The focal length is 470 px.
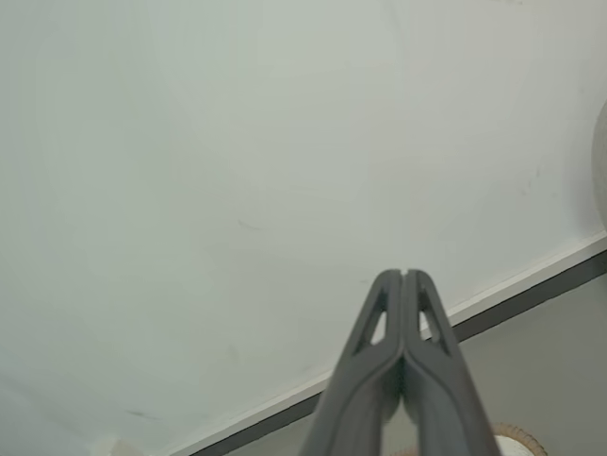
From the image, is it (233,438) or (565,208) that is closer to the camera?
(565,208)

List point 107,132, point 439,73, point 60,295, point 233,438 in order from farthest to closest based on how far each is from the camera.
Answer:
point 233,438
point 60,295
point 107,132
point 439,73

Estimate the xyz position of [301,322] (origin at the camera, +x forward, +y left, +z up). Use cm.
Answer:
(77.5, 0.7, -15.8)

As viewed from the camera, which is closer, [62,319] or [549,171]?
[549,171]

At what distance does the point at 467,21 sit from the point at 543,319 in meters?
0.450

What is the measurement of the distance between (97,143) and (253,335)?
36.8 centimetres

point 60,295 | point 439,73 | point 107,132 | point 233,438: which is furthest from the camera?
point 233,438

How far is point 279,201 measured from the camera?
660 mm

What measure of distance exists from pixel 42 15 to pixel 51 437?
0.848m

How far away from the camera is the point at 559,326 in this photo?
62.6 cm

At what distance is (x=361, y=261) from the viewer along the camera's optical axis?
690 mm

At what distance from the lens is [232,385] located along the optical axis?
883mm

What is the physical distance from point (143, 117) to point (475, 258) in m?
0.485

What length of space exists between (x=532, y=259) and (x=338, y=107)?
361 millimetres

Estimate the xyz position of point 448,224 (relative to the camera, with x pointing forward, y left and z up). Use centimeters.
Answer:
(63.3, -20.2, 0.7)

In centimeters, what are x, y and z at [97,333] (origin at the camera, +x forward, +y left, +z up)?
(85.2, 34.5, -18.1)

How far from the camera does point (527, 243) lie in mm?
627

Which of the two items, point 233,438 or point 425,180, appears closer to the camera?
point 425,180

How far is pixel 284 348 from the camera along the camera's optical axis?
2.671 feet

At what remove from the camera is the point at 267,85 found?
57.9cm

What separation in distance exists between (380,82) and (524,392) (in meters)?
0.466

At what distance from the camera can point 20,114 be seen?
658 mm

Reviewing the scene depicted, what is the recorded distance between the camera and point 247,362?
2.759 ft
